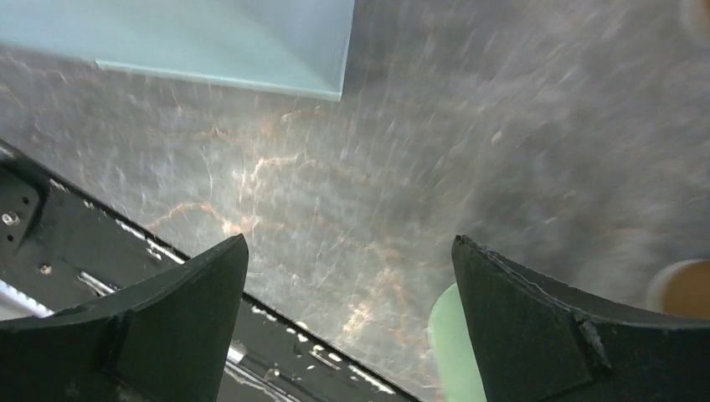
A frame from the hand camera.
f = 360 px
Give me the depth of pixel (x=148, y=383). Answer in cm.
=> It's about 7.8 centimetres away.
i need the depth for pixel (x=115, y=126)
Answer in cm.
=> It's about 31.1 centimetres away.
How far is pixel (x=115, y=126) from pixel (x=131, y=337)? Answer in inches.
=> ~11.9 inches
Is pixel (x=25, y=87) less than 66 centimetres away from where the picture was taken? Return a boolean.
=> True
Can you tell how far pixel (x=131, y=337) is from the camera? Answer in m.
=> 0.072 metres from the camera.
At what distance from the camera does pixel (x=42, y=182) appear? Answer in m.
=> Around 0.324 metres.
